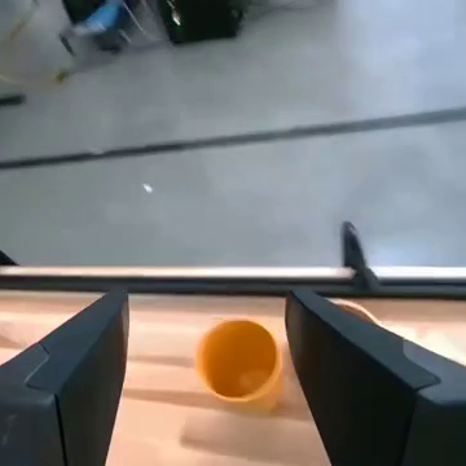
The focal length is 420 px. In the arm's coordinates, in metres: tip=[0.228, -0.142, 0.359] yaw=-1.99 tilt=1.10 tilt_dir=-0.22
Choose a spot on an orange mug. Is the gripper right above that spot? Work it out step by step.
Orange mug: at (240, 359)
Spot straight below the gripper: below the picture
Offset right in the picture ~ -0.064 m
Offset up in the picture ~ 0.138 m
Picture right, in the arm's axes = (cos(yaw), sin(yaw)) = (cos(-1.99), sin(-1.99)) = (-0.407, -0.913)
Picture up, in the arm's axes = (-sin(yaw), cos(yaw)) = (0.913, -0.407)
Move = offset right * picture right + offset up * picture up = -0.064 * (-0.407, -0.913) + 0.138 * (0.913, -0.407) = (0.152, 0.002) m
Target = tip + move = (0.228, -0.142) + (0.152, 0.002) = (0.380, -0.140) m
Distance to move = sqrt(0.152**2 + 0.002**2) = 0.152 m
Lined up (within 0.02 m)? 0.152 >= 0.02, so no
